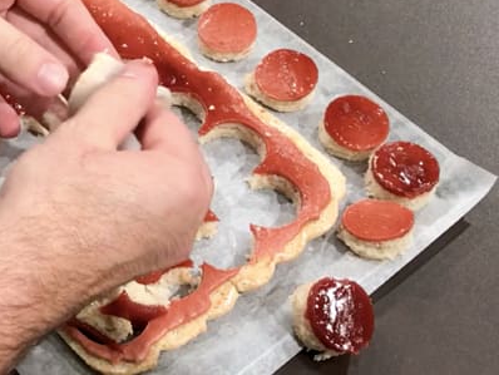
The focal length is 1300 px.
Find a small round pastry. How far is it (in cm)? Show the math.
Location: (332, 316)
Endpoints: (292, 295), (370, 338)
Apparent size = √((370 − 292)² + (338 − 295)²) = 89 px
Actual size ≈ 4.2 cm
Distance from the camera = focal length × actual size / apparent size = 1300 × 4.2 / 89 = 61.3 cm
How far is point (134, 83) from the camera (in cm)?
53.5
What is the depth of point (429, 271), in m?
0.664
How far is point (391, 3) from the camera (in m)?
0.786
